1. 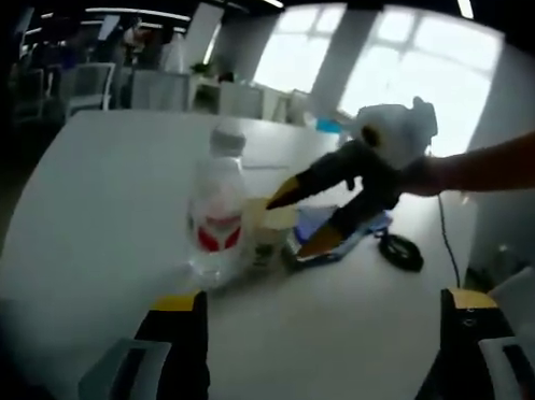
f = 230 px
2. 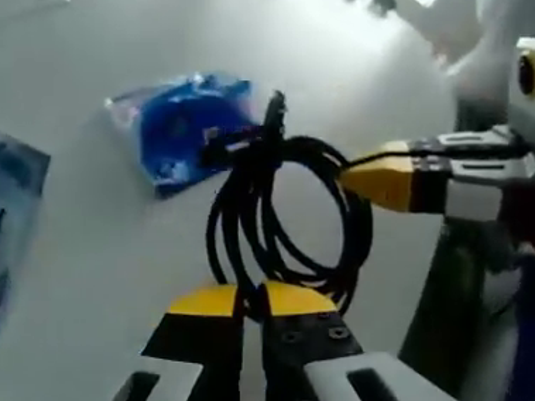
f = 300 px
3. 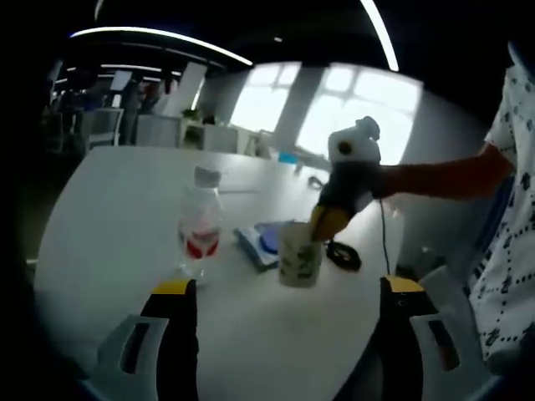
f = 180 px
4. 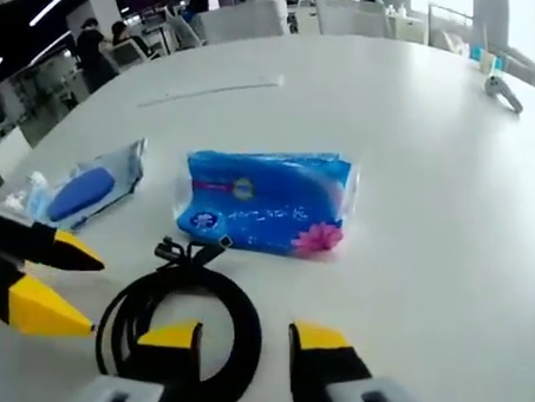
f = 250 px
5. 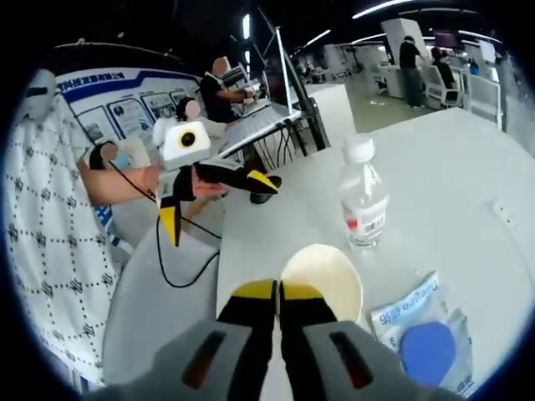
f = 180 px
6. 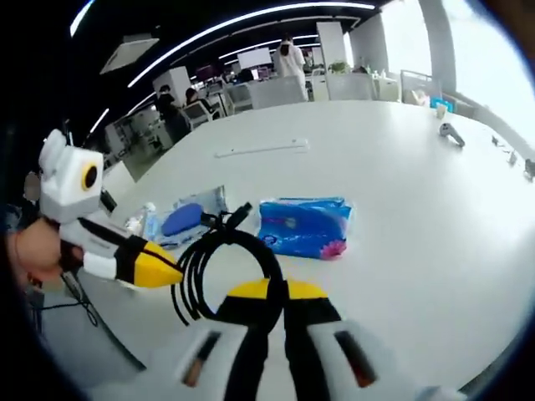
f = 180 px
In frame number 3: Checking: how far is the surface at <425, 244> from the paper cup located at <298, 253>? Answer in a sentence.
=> The real-world distance between the surface at <425, 244> and the paper cup located at <298, 253> is approximately 2.53 meters.
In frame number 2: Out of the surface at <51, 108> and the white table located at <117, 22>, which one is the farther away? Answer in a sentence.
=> Of the two, the surface at <51, 108> and the white table located at <117, 22>, the farther is the white table located at <117, 22>.
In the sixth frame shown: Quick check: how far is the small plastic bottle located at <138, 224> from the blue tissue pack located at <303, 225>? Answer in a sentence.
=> Between the small plastic bottle located at <138, 224> and the blue tissue pack located at <303, 225>, the distance is 0.36 meters.
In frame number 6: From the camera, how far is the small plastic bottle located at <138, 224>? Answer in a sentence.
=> The camera is separated from the small plastic bottle located at <138, 224> by 0.31 meters.
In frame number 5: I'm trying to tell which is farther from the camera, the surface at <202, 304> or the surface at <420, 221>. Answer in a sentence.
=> Of the surface at <202, 304> and the surface at <420, 221>, the one sitting further away is the surface at <202, 304>.
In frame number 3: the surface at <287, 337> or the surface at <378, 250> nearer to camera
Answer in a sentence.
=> Comparing how far the surface at <287, 337> and the surface at <378, 250> are from the camera, the nearer is the surface at <287, 337>.
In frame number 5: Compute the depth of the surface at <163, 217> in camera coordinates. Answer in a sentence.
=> Seen from the camera, the surface at <163, 217> lies at a depth of 0.17 meters.
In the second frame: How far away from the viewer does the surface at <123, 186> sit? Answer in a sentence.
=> The z-distance from the camera to the surface at <123, 186> is 0.21 meters.
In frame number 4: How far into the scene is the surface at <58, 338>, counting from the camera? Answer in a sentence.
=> From the lens, the surface at <58, 338> is about 0.13 meters away.
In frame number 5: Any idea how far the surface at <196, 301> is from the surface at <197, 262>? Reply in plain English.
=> Straight-line distance, the surface at <196, 301> to the surface at <197, 262>: 0.08 meters.
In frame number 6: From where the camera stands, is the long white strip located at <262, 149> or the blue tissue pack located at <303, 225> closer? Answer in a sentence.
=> Between the long white strip located at <262, 149> and the blue tissue pack located at <303, 225>, the one closer to the camera is the blue tissue pack.
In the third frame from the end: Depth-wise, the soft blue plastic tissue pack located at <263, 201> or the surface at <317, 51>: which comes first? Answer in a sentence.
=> Weighing the soft blue plastic tissue pack located at <263, 201> against the surface at <317, 51> for camera distance, the nearer is the soft blue plastic tissue pack located at <263, 201>.
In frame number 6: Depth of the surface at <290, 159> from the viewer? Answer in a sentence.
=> Along the camera's viewing axis, the surface at <290, 159> is 0.42 meters out.
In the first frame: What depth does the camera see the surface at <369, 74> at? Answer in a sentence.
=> The surface at <369, 74> has a depth from the camera of 2.39 meters.
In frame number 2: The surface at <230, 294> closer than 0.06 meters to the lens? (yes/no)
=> no
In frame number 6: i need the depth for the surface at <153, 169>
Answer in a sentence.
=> Along the camera's viewing axis, the surface at <153, 169> is 0.67 meters out.
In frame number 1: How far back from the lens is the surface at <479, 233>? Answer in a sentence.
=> The camera depth at the surface at <479, 233> is 1.54 meters.
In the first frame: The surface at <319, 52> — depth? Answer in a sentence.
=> From where the picture was taken, the surface at <319, 52> is about 2.93 meters away.
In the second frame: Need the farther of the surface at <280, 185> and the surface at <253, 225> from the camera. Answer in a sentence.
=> Of the two, the surface at <280, 185> and the surface at <253, 225>, the farther is the surface at <280, 185>.
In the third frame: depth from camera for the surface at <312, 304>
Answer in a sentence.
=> In camera coordinates, the surface at <312, 304> has a depth of 0.28 meters.
